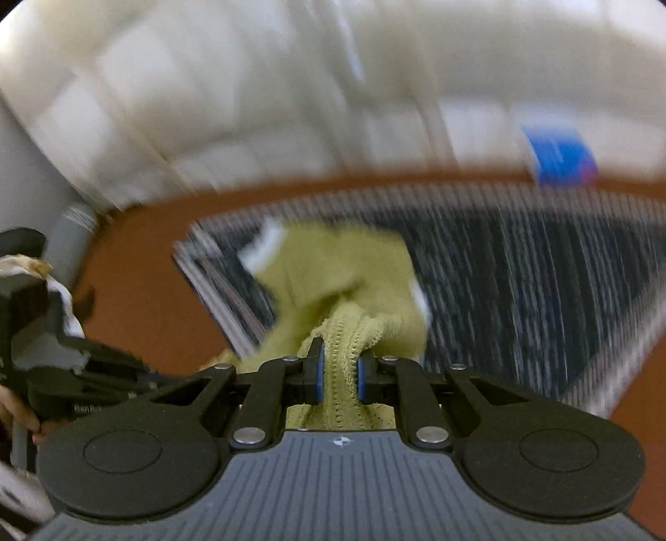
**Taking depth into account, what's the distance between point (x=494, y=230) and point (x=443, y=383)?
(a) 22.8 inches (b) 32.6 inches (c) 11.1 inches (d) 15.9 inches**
d

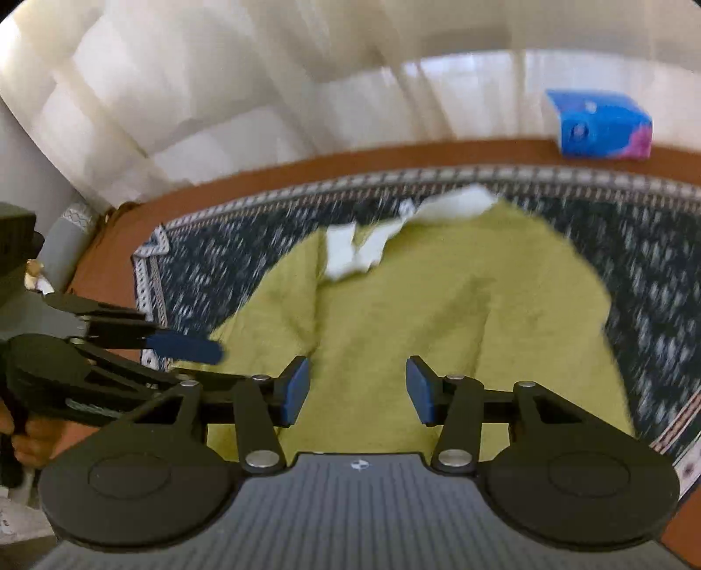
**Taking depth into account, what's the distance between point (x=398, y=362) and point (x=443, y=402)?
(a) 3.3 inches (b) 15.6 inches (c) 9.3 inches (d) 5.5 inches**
d

